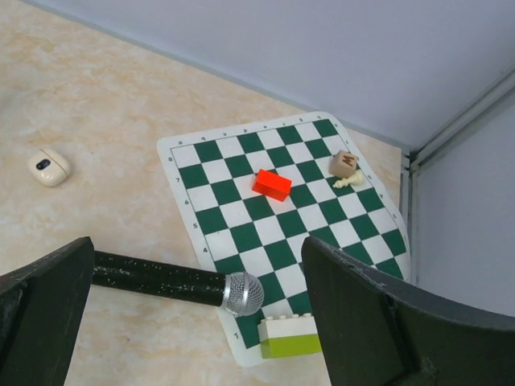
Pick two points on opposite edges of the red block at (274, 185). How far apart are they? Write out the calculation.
Real span ≈ 5.5 cm
Edge pixels: (254, 178), (290, 192)
Span in pixels = √((290 - 254)² + (192 - 178)²) = 39 px
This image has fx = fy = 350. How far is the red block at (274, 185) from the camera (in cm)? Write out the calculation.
Depth = focal length × real span / span in pixels = 350 × 5.5 / 39 = 49.4 cm
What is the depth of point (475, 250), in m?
0.451
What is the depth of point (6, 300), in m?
0.083
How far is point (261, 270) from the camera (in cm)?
45.9
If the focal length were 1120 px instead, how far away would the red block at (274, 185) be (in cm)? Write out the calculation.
Depth = focal length × real span / span in pixels = 1120 × 5.5 / 39 = 157.9 cm
